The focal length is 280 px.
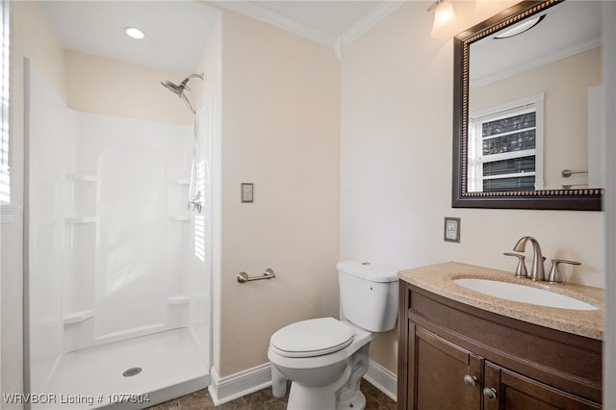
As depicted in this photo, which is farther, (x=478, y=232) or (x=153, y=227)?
(x=153, y=227)

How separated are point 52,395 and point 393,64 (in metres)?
2.88

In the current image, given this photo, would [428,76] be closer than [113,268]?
Yes

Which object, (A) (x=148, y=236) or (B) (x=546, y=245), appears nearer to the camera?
(B) (x=546, y=245)

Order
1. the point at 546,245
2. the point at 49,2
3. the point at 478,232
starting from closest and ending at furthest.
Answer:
the point at 546,245 < the point at 478,232 < the point at 49,2

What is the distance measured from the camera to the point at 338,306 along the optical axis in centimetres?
222

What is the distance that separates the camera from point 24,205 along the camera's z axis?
141 cm

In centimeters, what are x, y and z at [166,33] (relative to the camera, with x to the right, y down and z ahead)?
(-101, -123, 200)

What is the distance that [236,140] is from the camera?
178cm

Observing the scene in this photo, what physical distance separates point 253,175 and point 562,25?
164 centimetres

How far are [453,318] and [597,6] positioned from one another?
1.24m

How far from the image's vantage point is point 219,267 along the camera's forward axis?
1.74 meters

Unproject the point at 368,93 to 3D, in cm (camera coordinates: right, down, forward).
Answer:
(42, -78, 196)

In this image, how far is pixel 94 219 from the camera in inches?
91.0

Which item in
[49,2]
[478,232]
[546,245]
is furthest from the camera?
[49,2]

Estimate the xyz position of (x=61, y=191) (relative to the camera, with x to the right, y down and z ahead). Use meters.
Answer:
(-1.77, -0.10, 2.00)

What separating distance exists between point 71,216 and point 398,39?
2.71 meters

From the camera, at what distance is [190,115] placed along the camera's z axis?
2.70 meters

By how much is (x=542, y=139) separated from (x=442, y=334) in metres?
0.90

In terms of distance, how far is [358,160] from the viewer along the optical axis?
205 cm

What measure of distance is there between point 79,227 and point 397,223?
2.46 metres

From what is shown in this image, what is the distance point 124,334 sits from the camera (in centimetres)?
240

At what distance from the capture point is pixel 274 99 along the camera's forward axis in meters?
1.92
